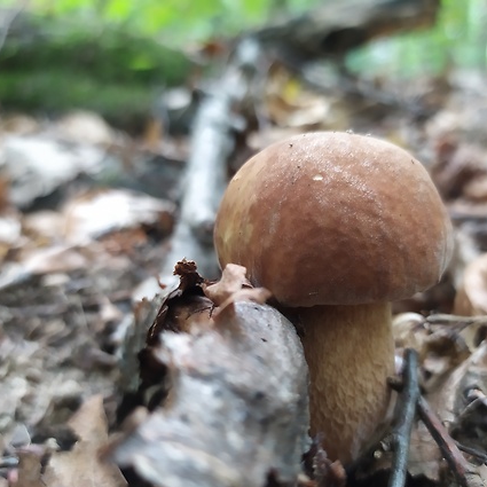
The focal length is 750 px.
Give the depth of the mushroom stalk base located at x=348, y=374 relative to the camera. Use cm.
21.3 centimetres
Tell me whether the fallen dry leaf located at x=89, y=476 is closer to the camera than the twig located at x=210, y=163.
yep
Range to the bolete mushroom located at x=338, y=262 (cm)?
18.6 centimetres
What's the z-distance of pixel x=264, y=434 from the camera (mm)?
149 millimetres
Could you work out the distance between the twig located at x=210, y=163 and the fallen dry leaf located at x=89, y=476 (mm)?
185 millimetres
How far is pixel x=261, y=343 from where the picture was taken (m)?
0.167 metres
